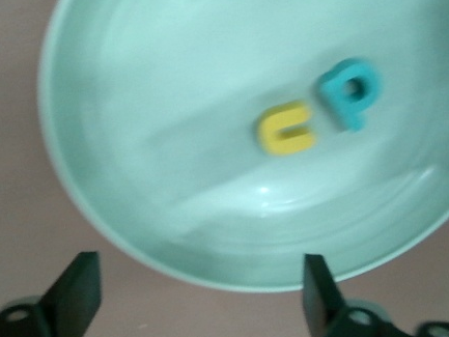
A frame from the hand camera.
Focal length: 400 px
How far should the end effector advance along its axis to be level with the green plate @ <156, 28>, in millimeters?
17 millimeters ahead.
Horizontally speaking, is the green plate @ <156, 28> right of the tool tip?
No
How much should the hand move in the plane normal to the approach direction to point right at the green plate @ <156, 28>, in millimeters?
It's 21 millimeters to the left and 98 millimeters up.
